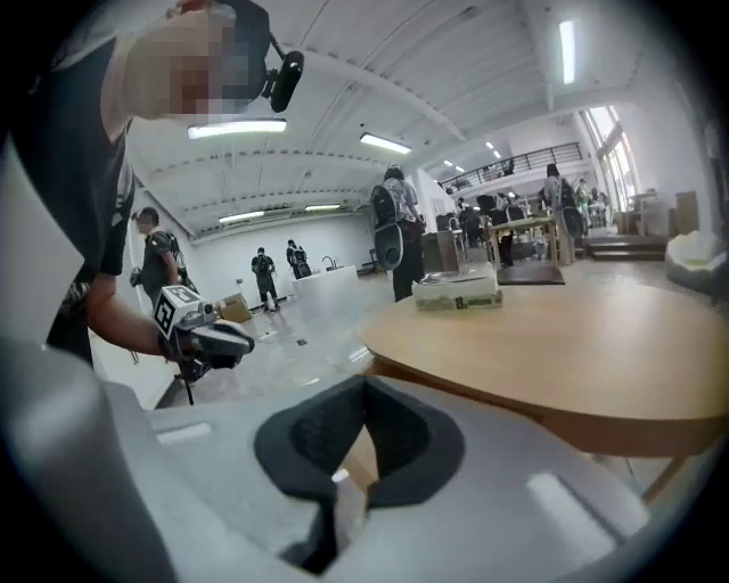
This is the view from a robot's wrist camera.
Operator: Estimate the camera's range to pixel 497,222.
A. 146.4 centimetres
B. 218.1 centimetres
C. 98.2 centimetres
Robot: B
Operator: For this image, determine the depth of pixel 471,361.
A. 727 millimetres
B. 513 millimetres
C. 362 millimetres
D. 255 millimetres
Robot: D
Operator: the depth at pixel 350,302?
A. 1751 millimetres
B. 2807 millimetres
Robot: B
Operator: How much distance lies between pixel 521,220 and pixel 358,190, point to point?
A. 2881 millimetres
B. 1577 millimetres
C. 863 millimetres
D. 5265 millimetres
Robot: D
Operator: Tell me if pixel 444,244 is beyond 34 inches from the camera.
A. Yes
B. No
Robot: A
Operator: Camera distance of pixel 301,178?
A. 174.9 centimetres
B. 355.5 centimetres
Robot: B
